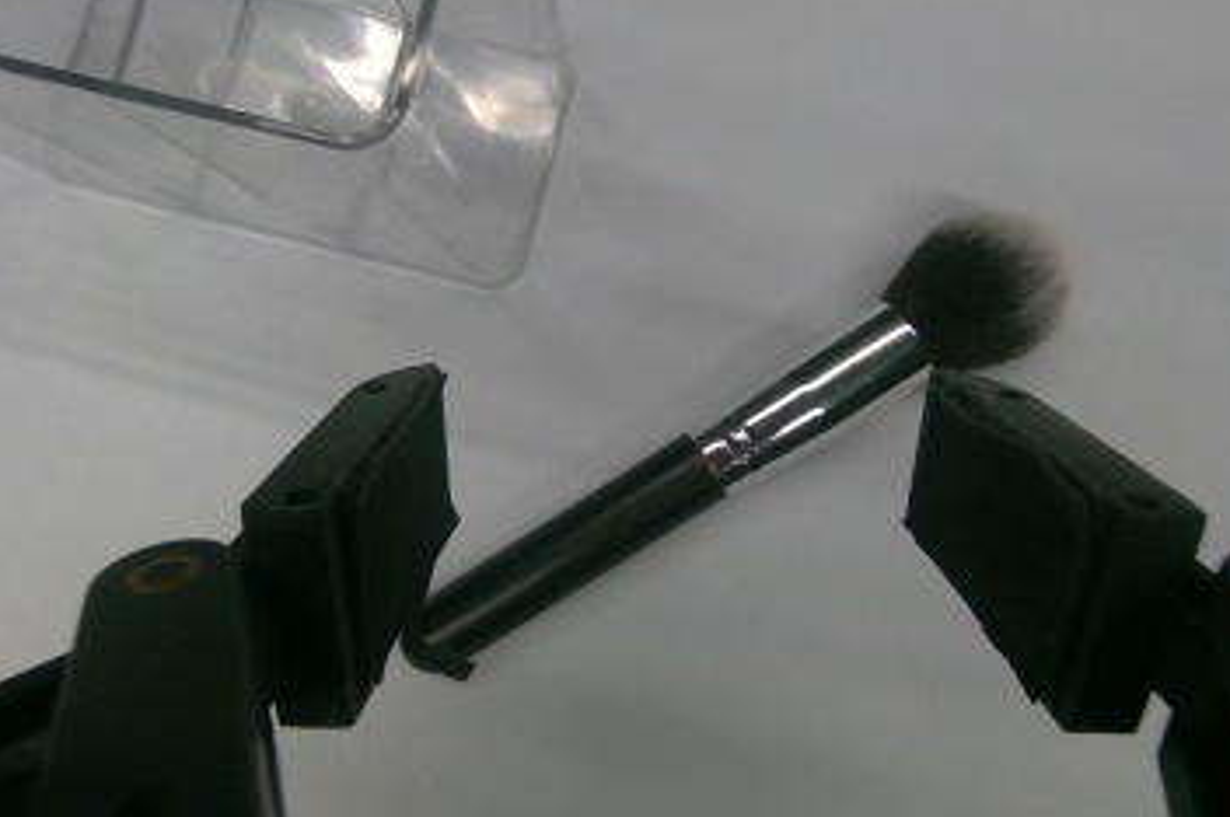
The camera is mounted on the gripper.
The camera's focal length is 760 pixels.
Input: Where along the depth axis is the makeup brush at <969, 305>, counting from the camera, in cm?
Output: It's roughly 15.4 centimeters from the lens.
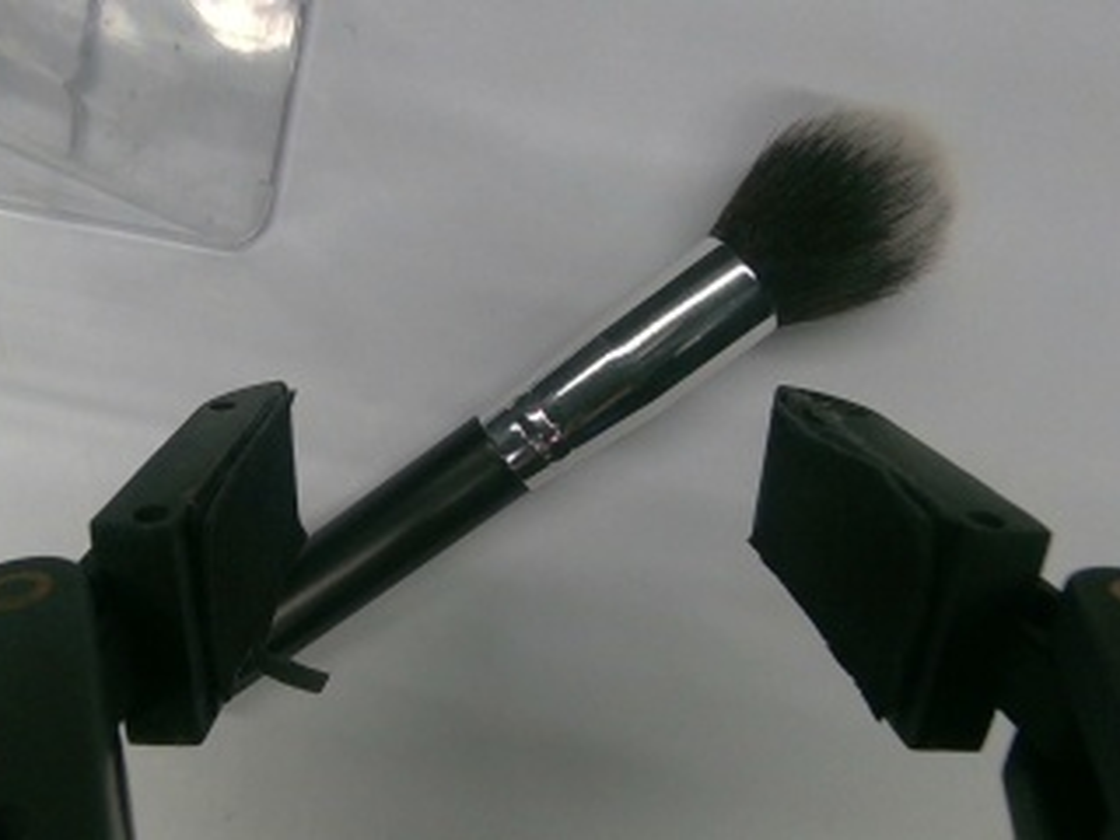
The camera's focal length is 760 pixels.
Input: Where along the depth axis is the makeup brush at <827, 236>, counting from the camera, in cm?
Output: It's roughly 12.0 centimeters from the lens.
